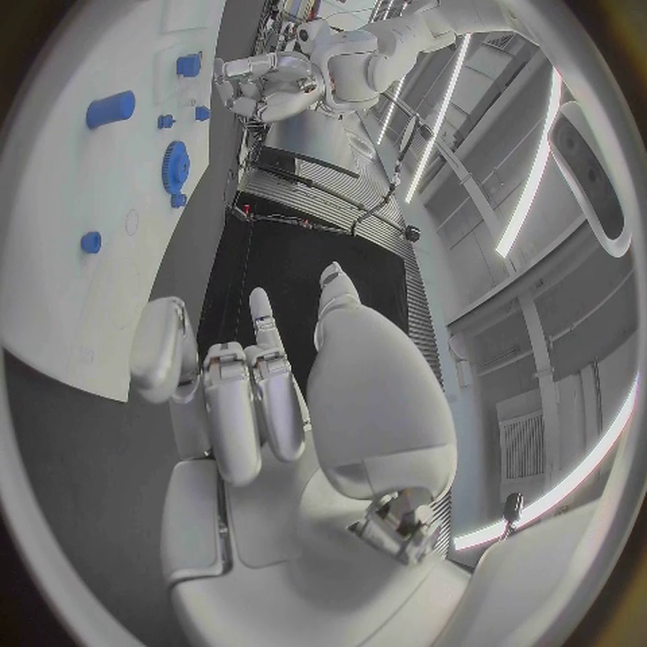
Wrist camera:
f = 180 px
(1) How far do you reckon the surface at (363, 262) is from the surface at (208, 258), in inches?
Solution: Approximately 40.9 inches
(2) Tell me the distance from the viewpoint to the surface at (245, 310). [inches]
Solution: Approximately 33.2 inches
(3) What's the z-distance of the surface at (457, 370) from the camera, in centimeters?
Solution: Approximately 174.6 centimeters
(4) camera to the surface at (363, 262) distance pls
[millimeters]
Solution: Approximately 1261 millimeters
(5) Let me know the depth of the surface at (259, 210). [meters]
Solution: Approximately 0.952 meters
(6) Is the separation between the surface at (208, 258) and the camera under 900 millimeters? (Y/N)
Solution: Y
